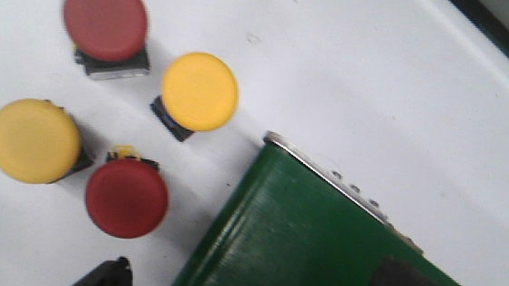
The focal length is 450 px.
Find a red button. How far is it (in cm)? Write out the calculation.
Pixel: (127, 199)
Opposite edges: (86, 198), (167, 198)
Size in the image = 167 − 86 = 81 px
True size ≈ 3.7 cm
Distance = focal length × true size ÷ size in the image = 450 × 3.7 ÷ 81 = 20.6 cm
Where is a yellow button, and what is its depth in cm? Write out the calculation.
Pixel: (32, 137)
Opposite edges: (34, 99), (34, 182)
Size in the image = 182 − 99 = 83 px
True size ≈ 3.7 cm
Distance = focal length × true size ÷ size in the image = 450 × 3.7 ÷ 83 = 20.1 cm
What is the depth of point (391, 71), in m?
0.328
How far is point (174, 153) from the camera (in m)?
0.291
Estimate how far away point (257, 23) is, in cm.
30.1
